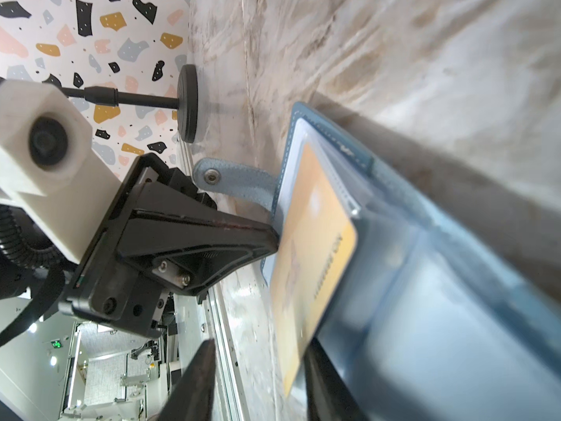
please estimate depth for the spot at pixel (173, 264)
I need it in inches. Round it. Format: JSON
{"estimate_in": 6}

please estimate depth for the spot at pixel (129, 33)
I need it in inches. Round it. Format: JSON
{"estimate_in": 18}

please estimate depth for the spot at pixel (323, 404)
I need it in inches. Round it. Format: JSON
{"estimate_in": 3}

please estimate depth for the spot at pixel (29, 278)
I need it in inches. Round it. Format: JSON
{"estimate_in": 6}

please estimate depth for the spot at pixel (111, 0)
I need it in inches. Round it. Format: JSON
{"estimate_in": 17}

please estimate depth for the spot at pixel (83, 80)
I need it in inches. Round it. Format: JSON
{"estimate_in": 19}

